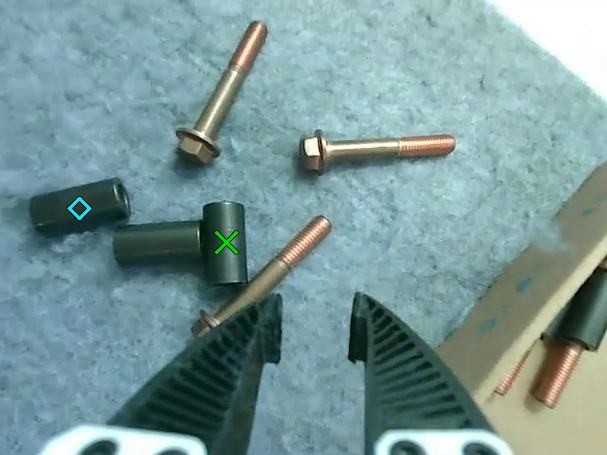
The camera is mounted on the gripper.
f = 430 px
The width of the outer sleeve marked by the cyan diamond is 0.7 in.
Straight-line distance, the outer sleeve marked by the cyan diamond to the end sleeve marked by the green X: 2.4 in.
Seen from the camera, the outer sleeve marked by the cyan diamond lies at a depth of 6.9 in.
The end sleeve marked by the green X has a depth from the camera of 7.0 in.
